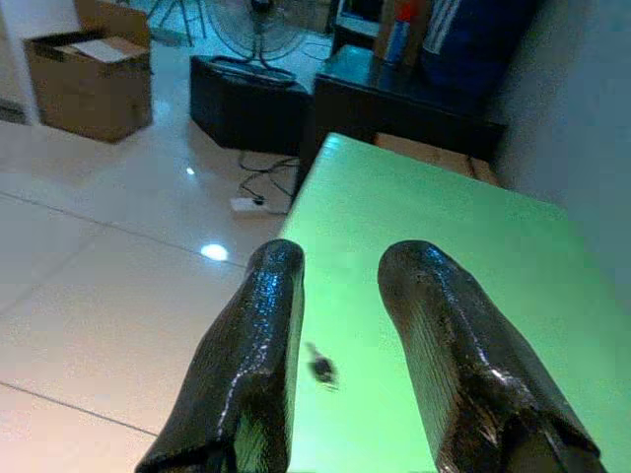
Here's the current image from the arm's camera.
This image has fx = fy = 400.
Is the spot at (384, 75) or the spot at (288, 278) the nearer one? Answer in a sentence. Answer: That would be the spot at (288, 278).
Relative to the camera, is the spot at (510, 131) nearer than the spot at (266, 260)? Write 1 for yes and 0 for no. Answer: 0
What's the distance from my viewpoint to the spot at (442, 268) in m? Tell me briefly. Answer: Maybe 0.080 meters.
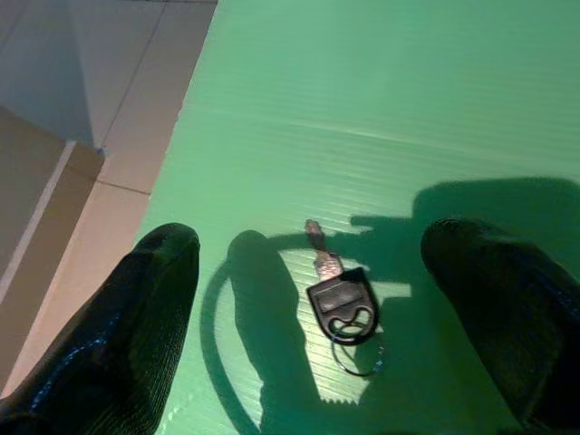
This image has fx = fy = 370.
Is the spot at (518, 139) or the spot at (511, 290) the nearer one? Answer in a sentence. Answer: That would be the spot at (511, 290).
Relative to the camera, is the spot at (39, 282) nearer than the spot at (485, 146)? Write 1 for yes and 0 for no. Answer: 0
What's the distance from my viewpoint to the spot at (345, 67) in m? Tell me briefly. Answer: Maybe 0.139 meters.
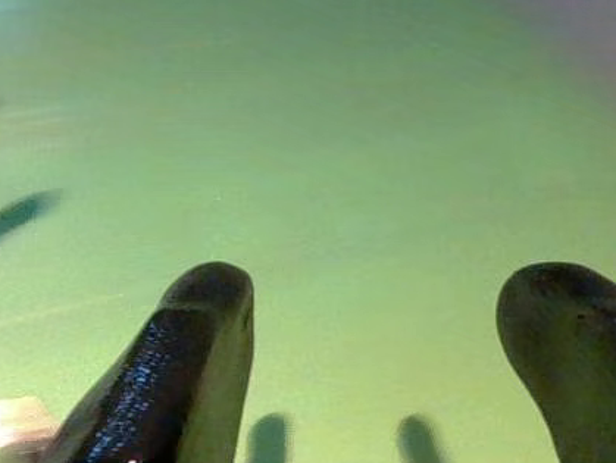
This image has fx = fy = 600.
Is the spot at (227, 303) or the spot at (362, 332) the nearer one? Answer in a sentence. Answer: That would be the spot at (227, 303).
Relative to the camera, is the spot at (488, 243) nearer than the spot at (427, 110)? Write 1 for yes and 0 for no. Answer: 1
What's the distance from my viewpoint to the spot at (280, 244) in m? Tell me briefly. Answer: Maybe 0.282 meters.
